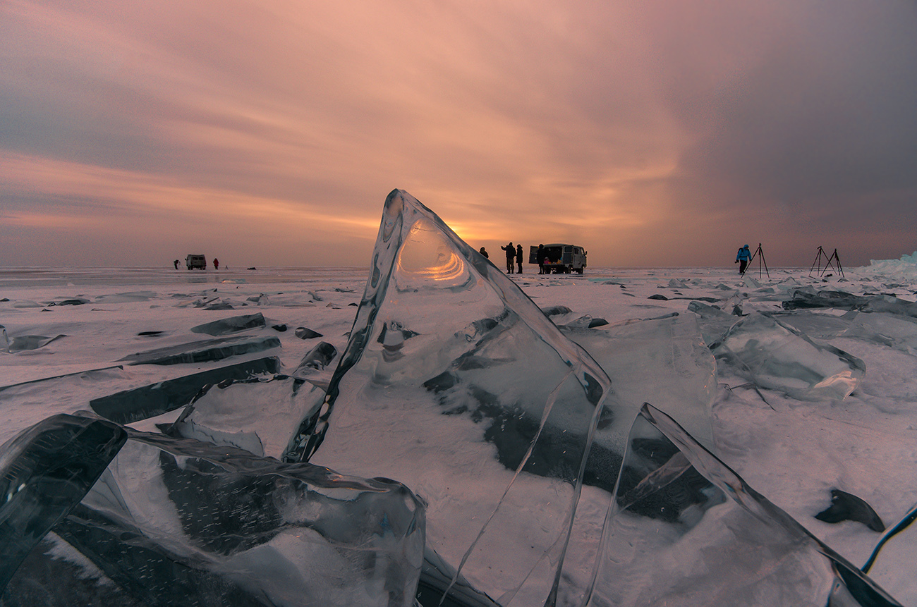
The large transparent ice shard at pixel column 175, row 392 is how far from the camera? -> Measured from the camera, the large transparent ice shard at pixel column 175, row 392 is 150.5 centimetres away.
